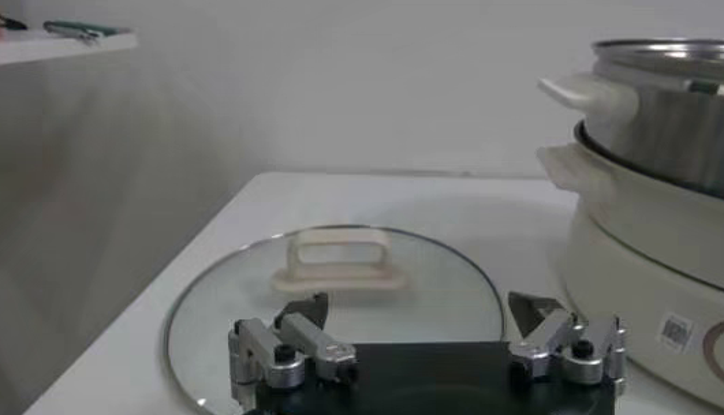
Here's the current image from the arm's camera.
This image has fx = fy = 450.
Q1. Measured from the camera, is the spot at pixel (641, 339) farther than the spot at pixel (93, 100)? Return a boolean.
A1. false

Q2. Distance, the spot at pixel (380, 294) to the spot at pixel (405, 322) (m)?
A2. 0.044 m

Q3. Say the depth of the spot at pixel (308, 104). (Unit: m)
A3. 0.679 m

Q4. The spot at pixel (380, 294) — depth (m)?
A4. 0.416 m

Q5. Can you tell me whether the spot at pixel (196, 98) or the spot at pixel (405, 322) is closer to the camera?
A5. the spot at pixel (405, 322)

Q6. Distance from camera to the spot at pixel (146, 283): does it exceed 0.5 m? Return a boolean.
A6. true

